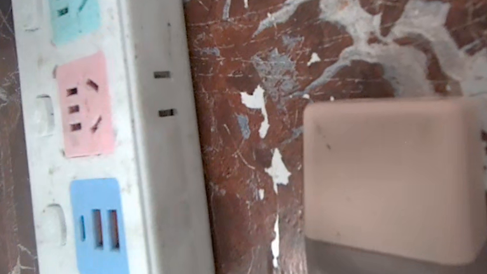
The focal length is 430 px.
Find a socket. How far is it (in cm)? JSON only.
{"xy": [86, 108], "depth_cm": 16.0}
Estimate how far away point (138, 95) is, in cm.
14.7
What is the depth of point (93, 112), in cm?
15.7
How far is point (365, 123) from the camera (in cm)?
10.1
